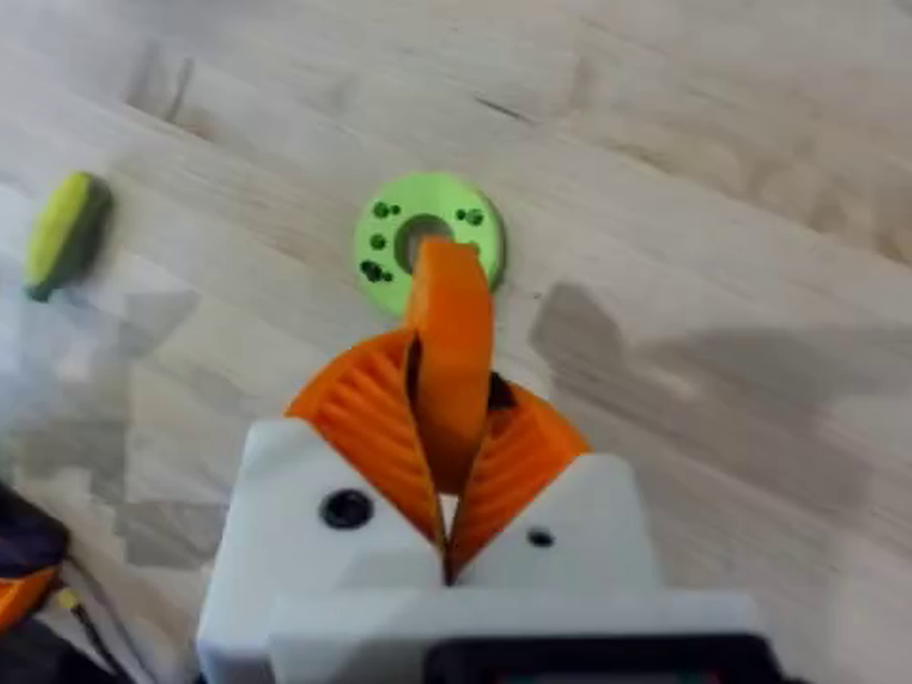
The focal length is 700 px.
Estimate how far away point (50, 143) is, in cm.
49.8
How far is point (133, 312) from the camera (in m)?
0.478
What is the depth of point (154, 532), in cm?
46.9
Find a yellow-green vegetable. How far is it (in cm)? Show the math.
Pixel: (65, 232)
Endpoints: (47, 300), (89, 174)
Size in pixels = √((89 − 47)² + (300 − 174)²) = 133 px
True size ≈ 9.1 cm
Distance = focal length × true size / size in pixels = 700 × 9.1 / 133 = 47.9 cm
